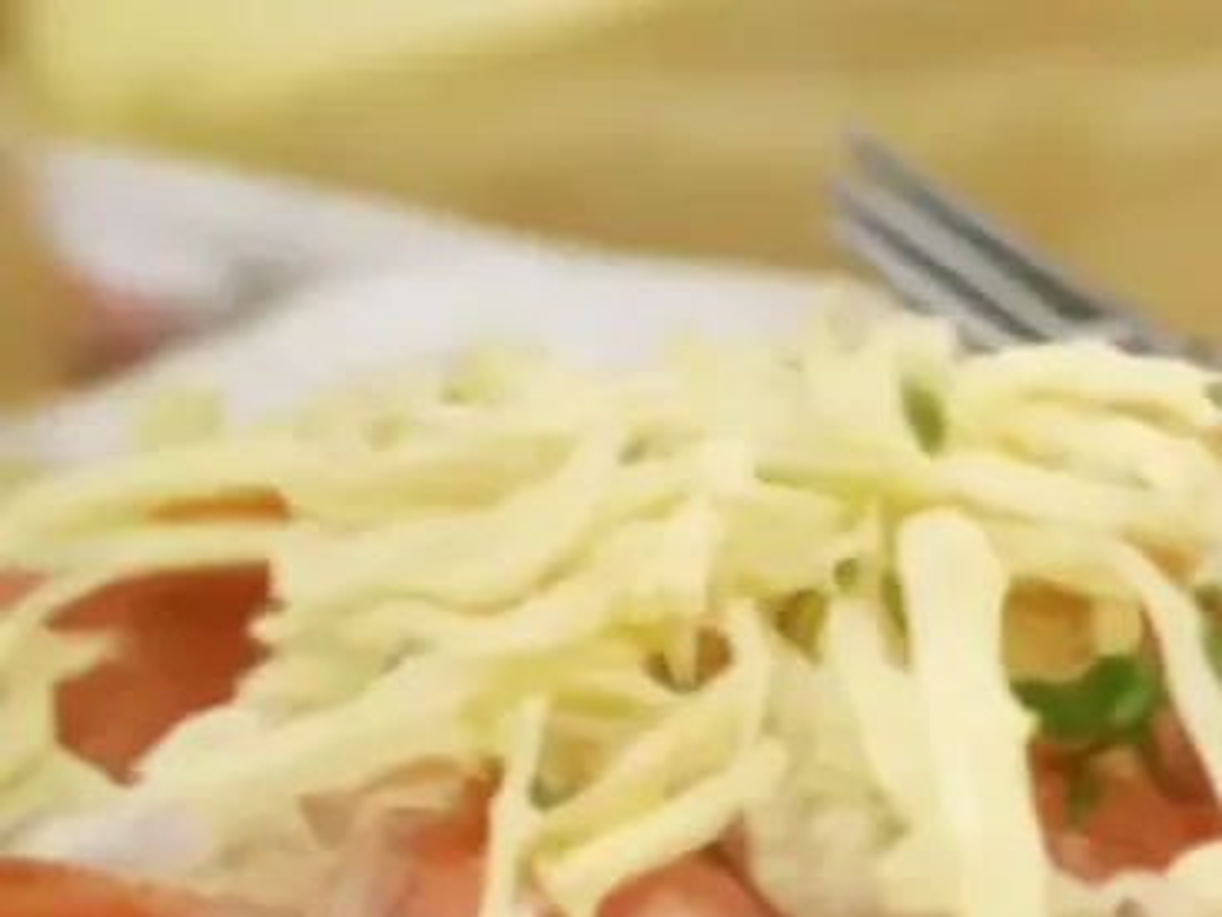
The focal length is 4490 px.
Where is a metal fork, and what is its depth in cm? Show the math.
Position in the image: (974, 264)
Edge pixels: (831, 187), (1217, 360)
Size in pixels = √((1217 - 831)² + (360 - 187)²) = 423 px
True size ≈ 3.8 cm
Depth = focal length × true size / size in pixels = 4490 × 3.8 / 423 = 40.3 cm
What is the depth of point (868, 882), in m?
0.271
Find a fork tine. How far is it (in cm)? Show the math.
Position in the image: (981, 234)
Edge pixels: (848, 141), (1107, 320)
Size in pixels = √((1107 - 848)² + (320 - 141)²) = 315 px
True size ≈ 2.8 cm
Depth = focal length × true size / size in pixels = 4490 × 2.8 / 315 = 39.9 cm
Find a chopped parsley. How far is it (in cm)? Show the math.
Position in the image: (1097, 719)
Edge pixels: (1067, 825), (1137, 656)
Size in pixels = √((1137 - 1067)² + (825 - 656)²) = 183 px
True size ≈ 1.1 cm
Depth = focal length × true size / size in pixels = 4490 × 1.1 / 183 = 27.0 cm
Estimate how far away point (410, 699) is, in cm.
28.0
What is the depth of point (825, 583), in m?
0.287
